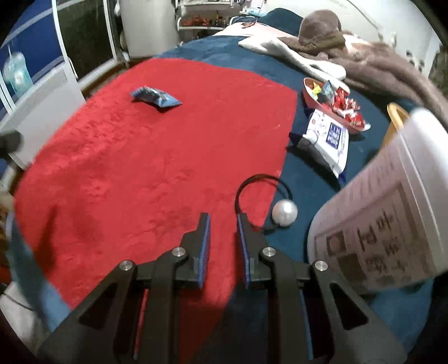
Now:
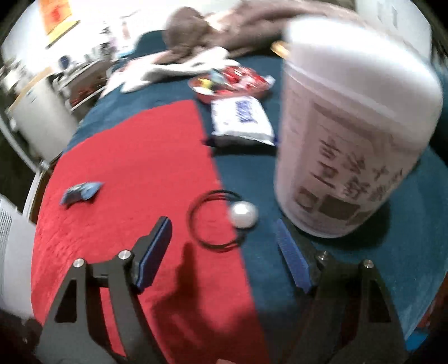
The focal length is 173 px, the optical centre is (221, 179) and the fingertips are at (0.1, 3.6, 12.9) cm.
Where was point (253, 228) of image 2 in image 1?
[283, 229]
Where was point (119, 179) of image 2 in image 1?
[199, 109]
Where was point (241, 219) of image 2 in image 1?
[280, 215]
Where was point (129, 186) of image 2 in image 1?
[205, 121]
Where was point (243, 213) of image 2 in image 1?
[287, 211]
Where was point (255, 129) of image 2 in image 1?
[334, 156]
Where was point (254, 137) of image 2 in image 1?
[329, 161]
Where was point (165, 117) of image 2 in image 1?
[268, 90]
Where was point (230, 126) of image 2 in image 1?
[317, 138]
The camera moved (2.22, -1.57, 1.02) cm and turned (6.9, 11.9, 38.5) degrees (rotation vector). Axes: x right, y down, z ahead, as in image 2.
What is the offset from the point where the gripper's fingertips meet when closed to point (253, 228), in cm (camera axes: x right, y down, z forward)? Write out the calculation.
Match in image 1: (283, 229)
Lens distortion: too large to triangulate
Depth by eye: about 15.4 cm
Right of the camera: about 3.0 cm
Down from the camera: about 4.6 cm
From the fingertips = (right, down, depth) - fingertips = (3.0, 4.6, 15.4) - (0.1, 3.6, 12.9) = (2.9, 1.0, 2.5) cm
Would closing now pinch that exact spot? no
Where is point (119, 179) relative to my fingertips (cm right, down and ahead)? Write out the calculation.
Match in image 1: (199, 109)
Lens distortion: too large to triangulate
Depth by eye: about 21.0 cm
Right of the camera: about -14.2 cm
Down from the camera: about 0.0 cm
From the fingertips = (right, down, depth) - fingertips = (-14.2, 0.0, 21.0) - (0.1, 3.6, 12.9) = (-14.3, -3.6, 8.1) cm
Would closing now pinch that exact spot? no
